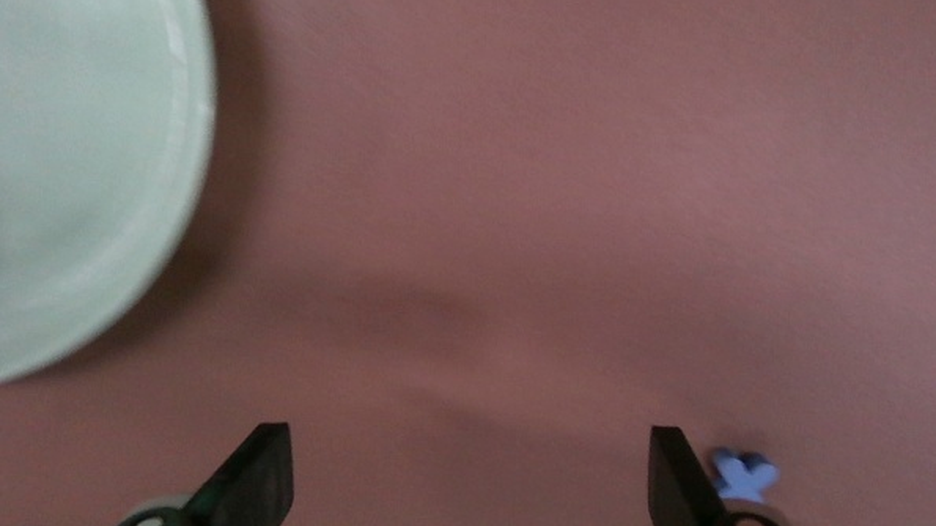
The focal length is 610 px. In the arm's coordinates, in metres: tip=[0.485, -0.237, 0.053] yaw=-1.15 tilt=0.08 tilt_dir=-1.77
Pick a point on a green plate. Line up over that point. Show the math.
Green plate: at (106, 54)
Going straight down, the gripper lands at: (469, 379)
Error right in the image: about -0.111 m
Error up in the image: about 0.116 m
Image right, in the arm's axes = (cos(yaw), sin(yaw)) = (cos(-1.15), sin(-1.15)) = (0.408, -0.913)
Image up, in the arm's axes = (-sin(yaw), cos(yaw)) = (0.913, 0.408)
Move = error right * image right + error up * image up = -0.111 * (0.408, -0.913) + 0.116 * (0.913, 0.408) = (0.061, 0.149) m
Target = tip + move = (0.485, -0.237) + (0.061, 0.149) = (0.546, -0.088) m
Length of the move = sqrt(0.061^2 + 0.149^2) = 0.161 m
Lined up before the move (within 0.02 m)? 0.161 >= 0.02, so no
